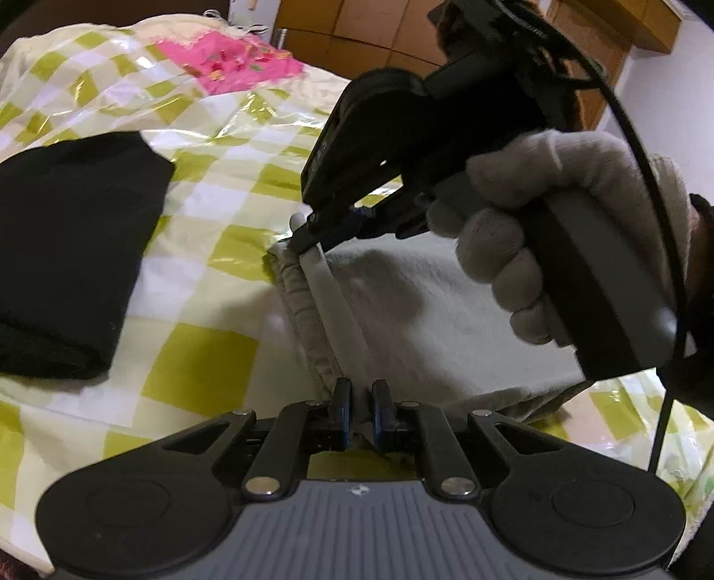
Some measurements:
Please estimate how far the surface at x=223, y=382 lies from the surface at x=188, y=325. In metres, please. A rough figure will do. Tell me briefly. About 0.05 m apart.
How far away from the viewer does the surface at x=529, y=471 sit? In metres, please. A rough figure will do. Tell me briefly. Looks like 0.06 m.
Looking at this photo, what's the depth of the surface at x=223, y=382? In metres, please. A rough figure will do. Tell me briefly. About 0.18 m from the camera.
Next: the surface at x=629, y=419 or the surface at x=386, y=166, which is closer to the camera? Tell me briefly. The surface at x=386, y=166, I think.
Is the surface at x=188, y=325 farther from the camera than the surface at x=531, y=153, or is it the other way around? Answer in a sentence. I think the surface at x=188, y=325.
